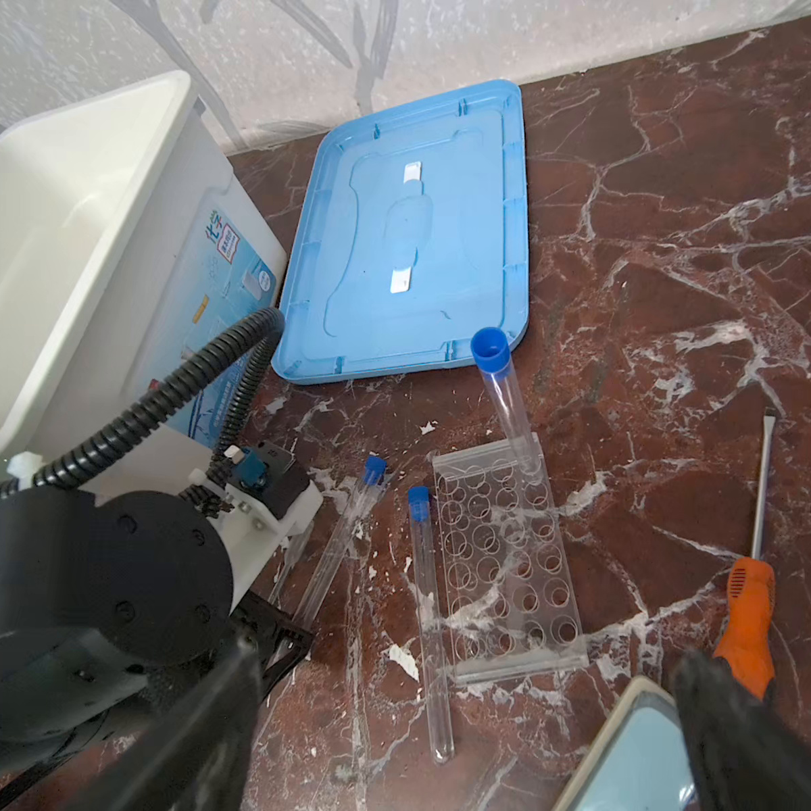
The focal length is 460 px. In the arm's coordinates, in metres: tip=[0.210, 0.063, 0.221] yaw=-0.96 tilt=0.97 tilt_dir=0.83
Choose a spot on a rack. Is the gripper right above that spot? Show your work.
Rack: at (504, 561)
Where the gripper would land: (560, 659)
Gap right in the image ≈ -0.032 m
Gap up in the image ≈ 0.055 m
Image right, in the arm's axes = (cos(yaw), sin(yaw)) = (cos(-0.96), sin(-0.96)) = (0.574, -0.819)
Image up, in the arm's axes = (-sin(yaw), cos(yaw)) = (0.819, 0.574)
Move = gap right × image right + gap up × image up = -0.032 × (0.574, -0.819) + 0.055 × (0.819, 0.574) = (0.027, 0.058) m
New position = tip + move = (0.210, 0.063) + (0.027, 0.058) = (0.237, 0.121) m
Length of the move = √(0.027² + 0.058²) = 0.064 m
Lined up (within 0.02 m)? 0.064 ≥ 0.02, so no
